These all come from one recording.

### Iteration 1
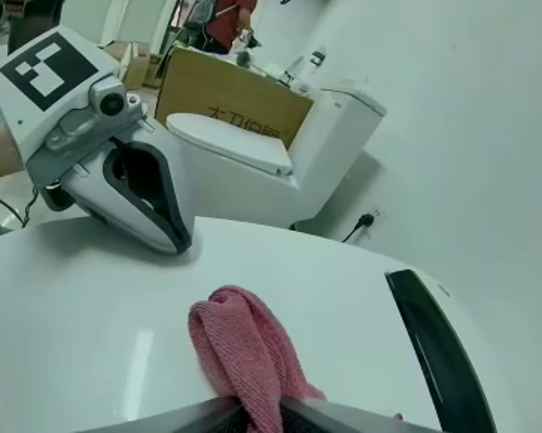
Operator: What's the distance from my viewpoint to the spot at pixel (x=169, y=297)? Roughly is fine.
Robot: 0.14 meters
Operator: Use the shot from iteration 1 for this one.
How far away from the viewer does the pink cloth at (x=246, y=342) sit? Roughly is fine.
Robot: 0.09 meters

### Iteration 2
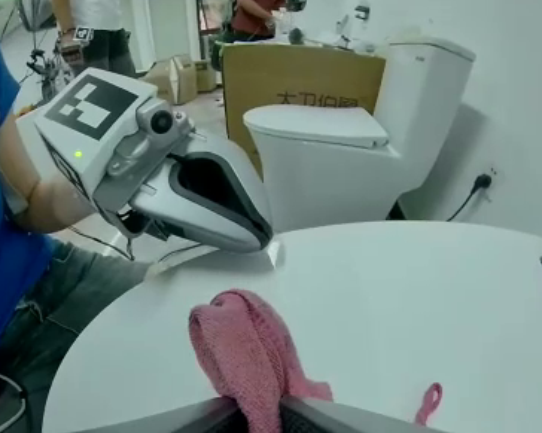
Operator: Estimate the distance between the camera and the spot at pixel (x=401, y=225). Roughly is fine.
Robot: 0.21 meters

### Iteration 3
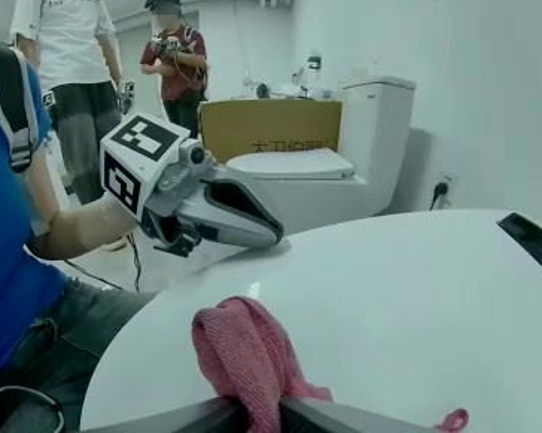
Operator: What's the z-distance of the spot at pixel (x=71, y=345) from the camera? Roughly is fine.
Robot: 0.22 meters
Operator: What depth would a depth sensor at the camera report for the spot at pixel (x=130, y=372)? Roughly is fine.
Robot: 0.12 meters
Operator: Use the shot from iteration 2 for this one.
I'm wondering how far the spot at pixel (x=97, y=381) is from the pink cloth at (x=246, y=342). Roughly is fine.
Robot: 0.13 meters
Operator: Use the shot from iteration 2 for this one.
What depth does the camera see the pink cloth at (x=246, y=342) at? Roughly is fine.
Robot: 0.10 meters

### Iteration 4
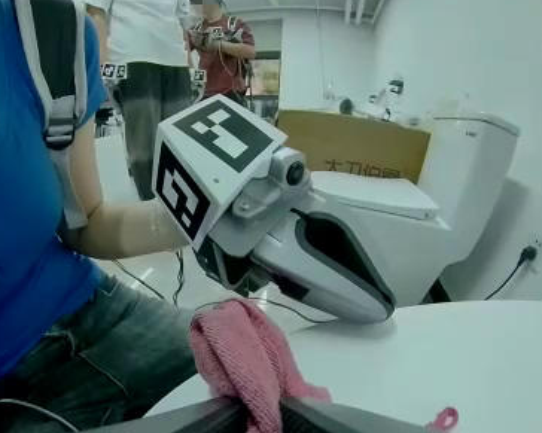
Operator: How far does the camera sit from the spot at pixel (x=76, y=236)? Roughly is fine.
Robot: 0.26 meters
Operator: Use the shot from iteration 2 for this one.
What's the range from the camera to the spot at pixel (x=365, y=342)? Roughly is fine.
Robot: 0.12 meters
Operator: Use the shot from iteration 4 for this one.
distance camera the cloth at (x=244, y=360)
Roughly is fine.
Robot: 0.09 meters
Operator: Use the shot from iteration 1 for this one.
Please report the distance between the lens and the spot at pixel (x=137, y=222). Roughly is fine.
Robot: 0.16 meters
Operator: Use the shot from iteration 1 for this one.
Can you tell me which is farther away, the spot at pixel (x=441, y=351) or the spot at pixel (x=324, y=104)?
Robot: the spot at pixel (x=324, y=104)
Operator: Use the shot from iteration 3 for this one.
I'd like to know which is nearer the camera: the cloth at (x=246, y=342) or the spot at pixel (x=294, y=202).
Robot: the cloth at (x=246, y=342)
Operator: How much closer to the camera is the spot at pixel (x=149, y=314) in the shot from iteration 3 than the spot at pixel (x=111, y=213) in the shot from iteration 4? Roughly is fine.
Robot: 0.09 meters
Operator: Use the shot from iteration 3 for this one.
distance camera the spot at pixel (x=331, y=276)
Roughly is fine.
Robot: 0.19 meters
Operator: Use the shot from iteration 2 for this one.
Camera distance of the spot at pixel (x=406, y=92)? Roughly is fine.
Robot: 0.60 meters
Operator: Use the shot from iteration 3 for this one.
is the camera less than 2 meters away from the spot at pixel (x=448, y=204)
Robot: yes
